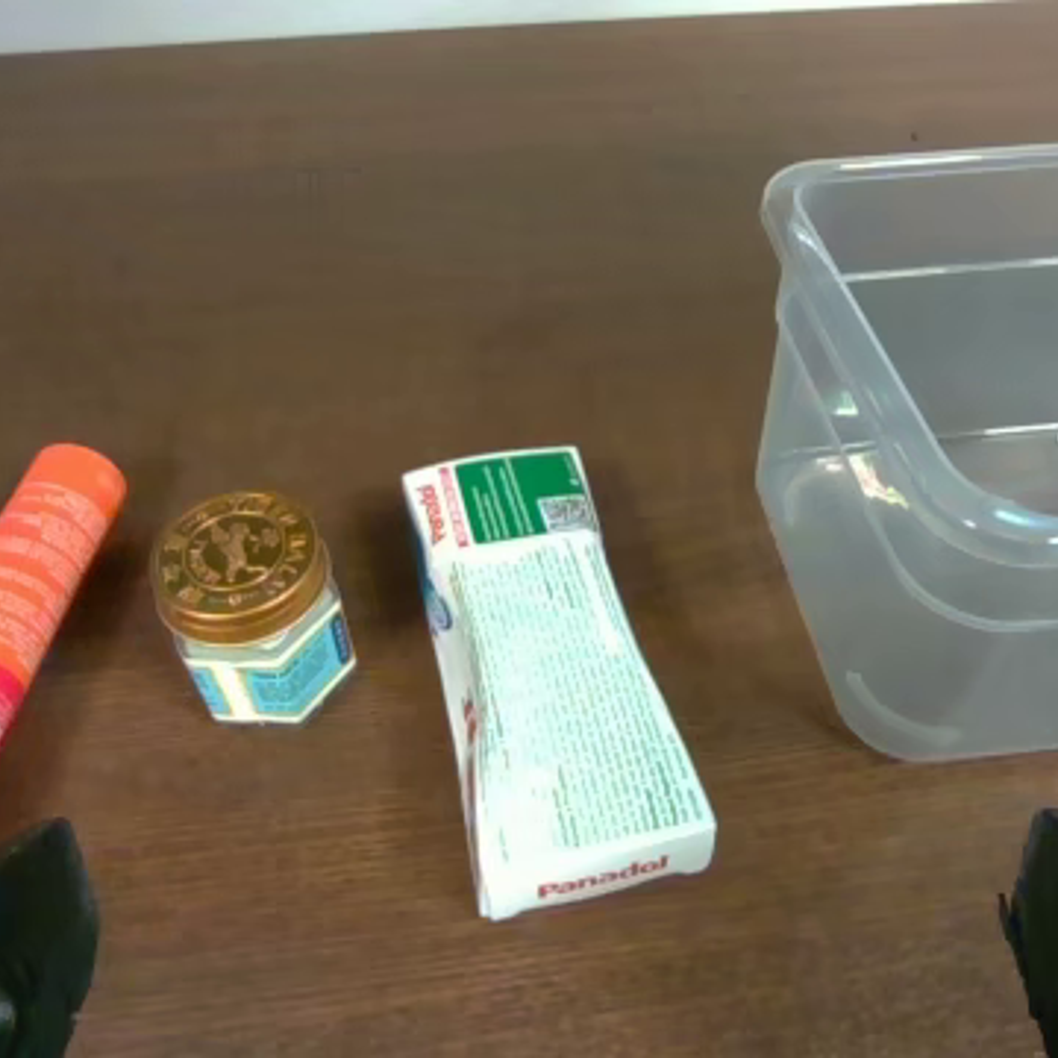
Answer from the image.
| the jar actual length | 2.3 inches |
